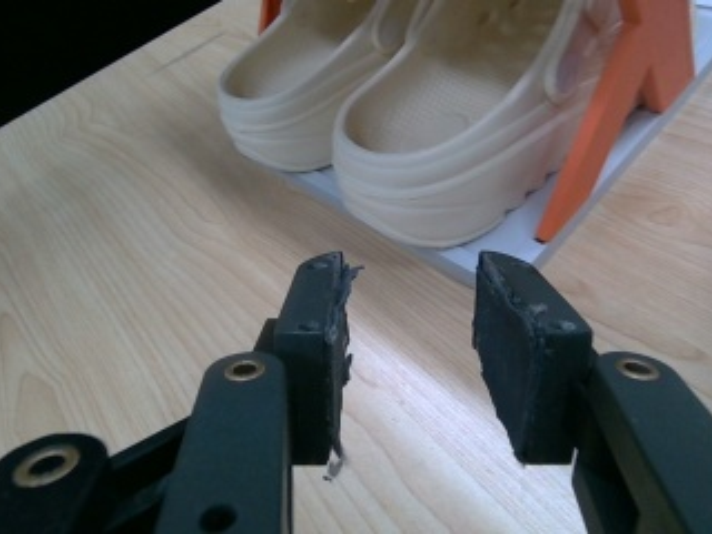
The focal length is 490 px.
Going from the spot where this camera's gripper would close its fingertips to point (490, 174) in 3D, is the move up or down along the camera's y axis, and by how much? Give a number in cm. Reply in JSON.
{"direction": "up", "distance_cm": 4.6}

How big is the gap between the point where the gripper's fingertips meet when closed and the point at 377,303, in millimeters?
123

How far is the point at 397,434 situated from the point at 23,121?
47.8 cm

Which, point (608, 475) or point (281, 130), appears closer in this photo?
point (608, 475)

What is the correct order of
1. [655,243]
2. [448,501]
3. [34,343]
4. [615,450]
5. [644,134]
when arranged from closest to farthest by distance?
[615,450] → [448,501] → [655,243] → [644,134] → [34,343]

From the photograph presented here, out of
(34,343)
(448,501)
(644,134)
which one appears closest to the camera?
(448,501)

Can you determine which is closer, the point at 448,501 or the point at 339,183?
the point at 448,501

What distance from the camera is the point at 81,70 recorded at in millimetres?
576

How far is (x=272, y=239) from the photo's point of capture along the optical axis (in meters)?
0.28

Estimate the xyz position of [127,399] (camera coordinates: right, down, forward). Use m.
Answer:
(-0.110, 0.064, 0.238)

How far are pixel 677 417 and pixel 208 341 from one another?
221 mm

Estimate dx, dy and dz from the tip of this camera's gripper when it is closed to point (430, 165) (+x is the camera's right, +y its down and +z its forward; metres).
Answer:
(0.017, -0.047, 0.083)

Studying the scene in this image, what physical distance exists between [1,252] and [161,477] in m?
0.36

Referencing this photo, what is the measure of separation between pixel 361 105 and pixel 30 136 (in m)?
0.37

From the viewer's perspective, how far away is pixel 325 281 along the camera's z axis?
92 millimetres

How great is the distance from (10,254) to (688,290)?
0.40 meters

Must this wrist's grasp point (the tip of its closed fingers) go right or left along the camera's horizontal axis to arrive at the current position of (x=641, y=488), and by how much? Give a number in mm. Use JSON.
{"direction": "right", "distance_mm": 20}

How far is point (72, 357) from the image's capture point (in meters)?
0.27

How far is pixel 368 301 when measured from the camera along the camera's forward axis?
0.24 metres

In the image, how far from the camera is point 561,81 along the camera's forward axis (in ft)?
0.66

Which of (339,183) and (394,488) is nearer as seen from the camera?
(394,488)

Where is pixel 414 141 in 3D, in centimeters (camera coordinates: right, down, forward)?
(2.9, -6.2, 23.6)

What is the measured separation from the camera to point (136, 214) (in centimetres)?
32.9

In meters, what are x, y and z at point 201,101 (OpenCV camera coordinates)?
(-0.127, -0.137, 0.403)

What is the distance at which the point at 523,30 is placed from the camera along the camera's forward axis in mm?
255

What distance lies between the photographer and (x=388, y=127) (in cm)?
24.3

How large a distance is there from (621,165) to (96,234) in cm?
31.9
